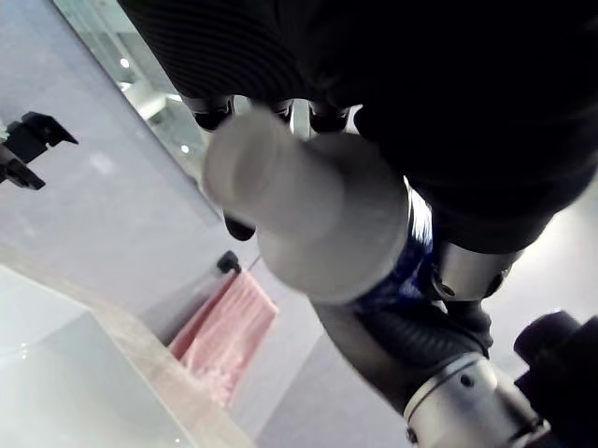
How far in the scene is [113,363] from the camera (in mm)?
370

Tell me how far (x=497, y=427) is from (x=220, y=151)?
0.12 meters

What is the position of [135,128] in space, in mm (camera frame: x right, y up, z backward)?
(-299, 181, -482)

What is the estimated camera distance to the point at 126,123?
1.540ft

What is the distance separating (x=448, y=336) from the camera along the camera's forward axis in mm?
111

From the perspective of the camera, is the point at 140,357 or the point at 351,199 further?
the point at 140,357

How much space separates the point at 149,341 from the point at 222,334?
0.33m

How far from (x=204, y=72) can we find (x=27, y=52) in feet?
1.54

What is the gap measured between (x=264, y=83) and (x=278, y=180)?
27 mm

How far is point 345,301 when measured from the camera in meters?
0.10

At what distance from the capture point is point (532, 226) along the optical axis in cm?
6.6

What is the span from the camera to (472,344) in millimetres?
112

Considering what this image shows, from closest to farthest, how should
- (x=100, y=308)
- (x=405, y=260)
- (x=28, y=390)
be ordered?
(x=405, y=260), (x=28, y=390), (x=100, y=308)

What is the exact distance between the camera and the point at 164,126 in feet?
1.69

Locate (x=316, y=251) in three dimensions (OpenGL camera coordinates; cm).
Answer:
(0.3, -0.6, -8.9)

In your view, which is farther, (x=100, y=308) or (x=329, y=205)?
(x=100, y=308)

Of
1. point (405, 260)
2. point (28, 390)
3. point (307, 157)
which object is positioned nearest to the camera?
point (307, 157)

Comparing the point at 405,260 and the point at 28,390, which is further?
the point at 28,390

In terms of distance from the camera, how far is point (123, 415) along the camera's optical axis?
317mm

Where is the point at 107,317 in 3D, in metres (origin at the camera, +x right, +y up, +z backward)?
(-0.349, -0.148, -0.487)

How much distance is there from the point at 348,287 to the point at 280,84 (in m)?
0.06

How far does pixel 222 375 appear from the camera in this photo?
0.92 metres

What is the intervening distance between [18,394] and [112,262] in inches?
9.88
